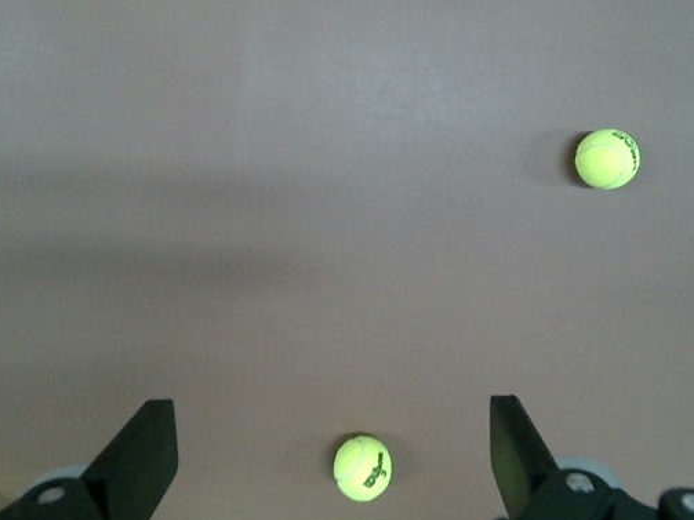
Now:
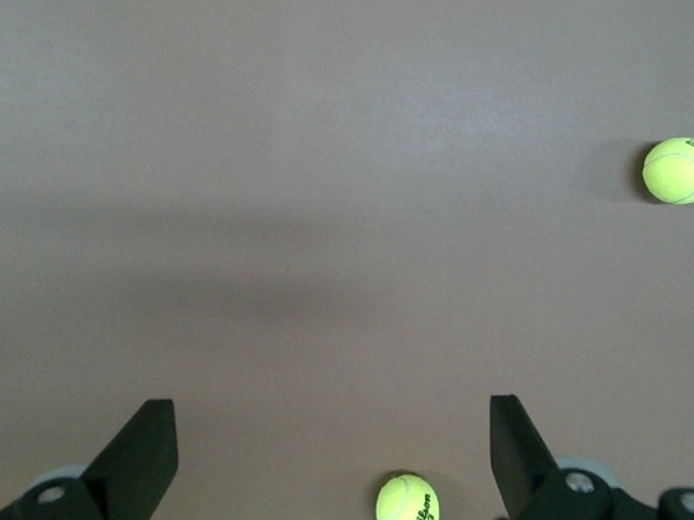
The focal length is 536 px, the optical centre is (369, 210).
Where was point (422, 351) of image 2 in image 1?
[376, 323]
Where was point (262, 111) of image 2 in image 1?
[222, 98]
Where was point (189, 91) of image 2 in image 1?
[149, 78]
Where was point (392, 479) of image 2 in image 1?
[348, 440]
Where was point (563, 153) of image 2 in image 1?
[505, 142]
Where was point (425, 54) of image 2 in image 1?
[379, 46]
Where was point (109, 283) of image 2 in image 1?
[71, 266]
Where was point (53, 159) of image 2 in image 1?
[8, 144]
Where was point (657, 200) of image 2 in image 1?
[586, 185]
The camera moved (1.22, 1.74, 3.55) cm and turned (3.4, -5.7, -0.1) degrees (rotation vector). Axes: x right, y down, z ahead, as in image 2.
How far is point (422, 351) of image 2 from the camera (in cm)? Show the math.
In image 1: (376, 323)
Lens distortion: small
With the camera's turn undone = (376, 323) rotated by (-3.4, 5.7, 0.1) degrees = (430, 358)
Disparity in x = 430 - 422 = 8 px, too small to triangulate
Depth ≈ 58.0 cm
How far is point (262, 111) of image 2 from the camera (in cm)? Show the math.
In image 1: (222, 98)
Lens distortion: small
With the camera's turn undone = (222, 98) rotated by (-3.4, 5.7, 0.1) degrees = (279, 133)
Disparity in y = 133 - 111 = 22 px
Pixels from centre = 133 - 210 = -77 px
Depth = (focal length · move down - pixels from centre · move ahead) / disparity = (536 · 1.74 - (-77) · 3.55) / 22 = (932.64 - (-273.35)) / 22 = 1205.99 / 22 = 54.8 cm
